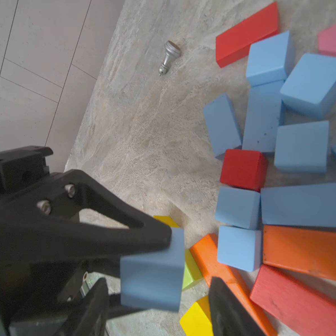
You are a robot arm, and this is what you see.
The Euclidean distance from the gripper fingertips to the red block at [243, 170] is 117 millimeters.
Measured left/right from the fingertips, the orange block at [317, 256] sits 112 millimeters right.
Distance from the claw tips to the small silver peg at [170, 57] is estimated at 290 millimeters.
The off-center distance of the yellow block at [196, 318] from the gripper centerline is 34 millimeters right.
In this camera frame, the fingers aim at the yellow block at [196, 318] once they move down.
